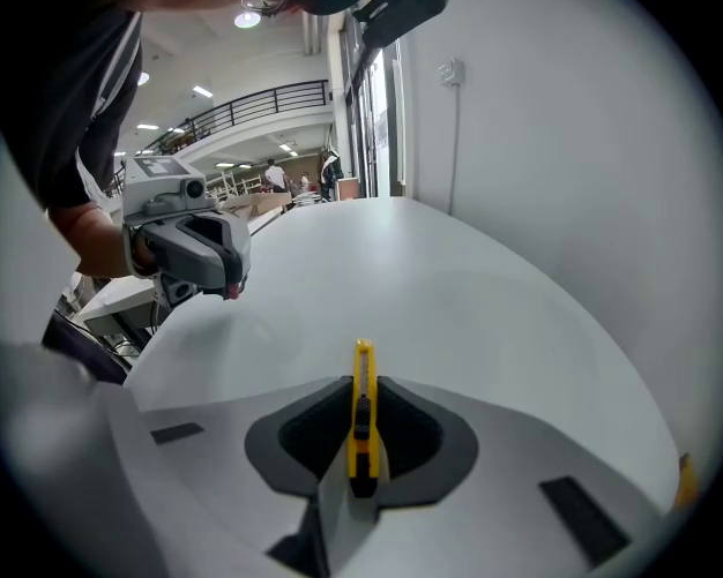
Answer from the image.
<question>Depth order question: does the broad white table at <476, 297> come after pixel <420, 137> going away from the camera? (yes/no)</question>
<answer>no</answer>
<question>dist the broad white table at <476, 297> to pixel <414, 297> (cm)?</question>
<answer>7.9 centimetres</answer>
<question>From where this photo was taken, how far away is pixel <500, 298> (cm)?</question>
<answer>18.5 centimetres</answer>
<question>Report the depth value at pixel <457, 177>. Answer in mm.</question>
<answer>494 millimetres</answer>
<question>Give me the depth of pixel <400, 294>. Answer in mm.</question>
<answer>209 millimetres</answer>
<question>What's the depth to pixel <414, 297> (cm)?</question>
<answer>20.4 centimetres</answer>
